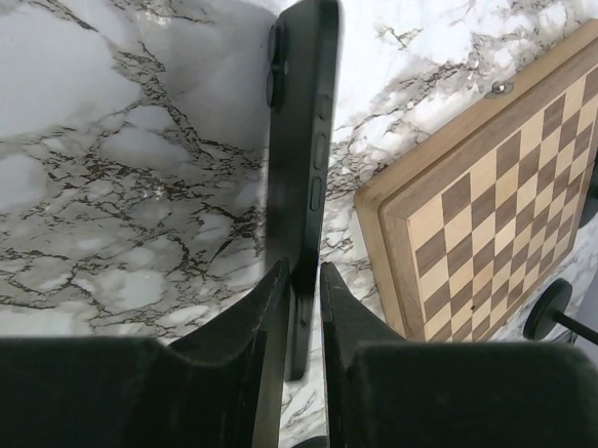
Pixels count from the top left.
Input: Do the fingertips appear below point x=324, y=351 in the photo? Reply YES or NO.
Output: NO.
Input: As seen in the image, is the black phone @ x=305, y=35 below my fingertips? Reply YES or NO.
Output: NO.
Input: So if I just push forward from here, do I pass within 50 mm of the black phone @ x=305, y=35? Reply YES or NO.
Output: NO.
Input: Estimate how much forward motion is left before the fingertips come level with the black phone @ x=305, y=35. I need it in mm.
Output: 53 mm.
